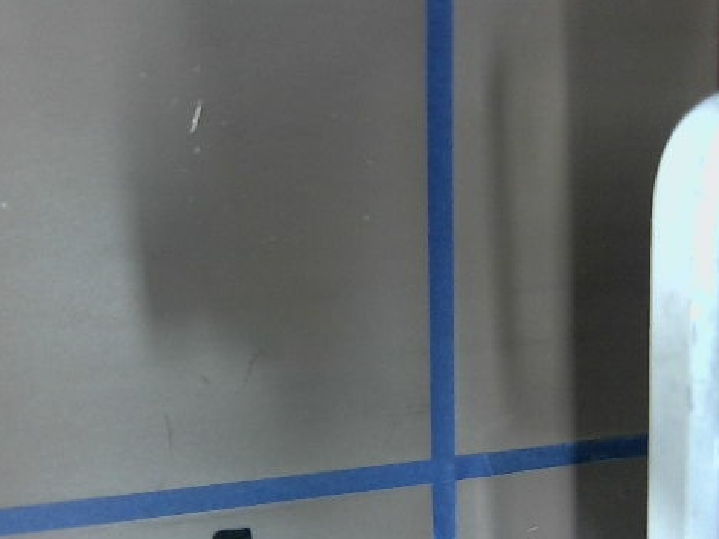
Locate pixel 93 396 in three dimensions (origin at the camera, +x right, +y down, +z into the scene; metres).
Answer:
(-0.090, 0.043, 0.246)

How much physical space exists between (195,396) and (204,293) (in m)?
0.037

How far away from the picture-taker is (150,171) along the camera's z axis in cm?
23.8

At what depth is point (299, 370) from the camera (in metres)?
0.259

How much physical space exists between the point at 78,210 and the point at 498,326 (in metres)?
0.155

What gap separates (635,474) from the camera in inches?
11.60

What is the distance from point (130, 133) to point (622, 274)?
0.626 feet

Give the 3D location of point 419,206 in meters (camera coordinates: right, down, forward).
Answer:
(0.022, -0.023, 0.258)

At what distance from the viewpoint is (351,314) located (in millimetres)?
259

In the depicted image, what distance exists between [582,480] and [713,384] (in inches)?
6.91

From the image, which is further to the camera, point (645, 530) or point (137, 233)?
point (645, 530)

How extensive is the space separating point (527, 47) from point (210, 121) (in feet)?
0.382

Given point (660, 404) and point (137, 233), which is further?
point (137, 233)

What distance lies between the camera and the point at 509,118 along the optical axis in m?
0.260

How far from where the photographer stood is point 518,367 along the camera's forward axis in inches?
10.86

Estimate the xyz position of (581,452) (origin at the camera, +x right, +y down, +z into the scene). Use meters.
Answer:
(0.092, 0.077, 0.287)

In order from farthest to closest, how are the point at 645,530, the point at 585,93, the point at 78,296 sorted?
the point at 645,530 → the point at 585,93 → the point at 78,296

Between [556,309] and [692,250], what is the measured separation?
0.484 ft

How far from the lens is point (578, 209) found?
27.1 centimetres

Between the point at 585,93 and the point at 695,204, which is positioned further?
the point at 585,93

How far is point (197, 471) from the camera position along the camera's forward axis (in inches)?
10.11

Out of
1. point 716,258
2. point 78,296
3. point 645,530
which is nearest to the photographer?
point 716,258

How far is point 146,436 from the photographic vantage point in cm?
25.1
